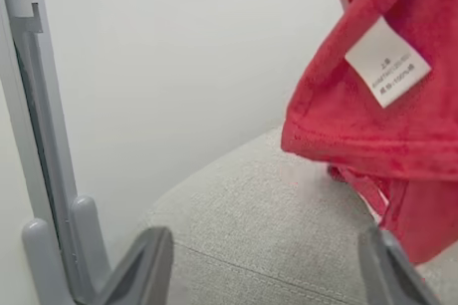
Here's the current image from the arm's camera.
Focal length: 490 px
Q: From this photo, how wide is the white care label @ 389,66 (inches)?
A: 1.1 inches
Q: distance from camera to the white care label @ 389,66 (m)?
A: 0.201 metres
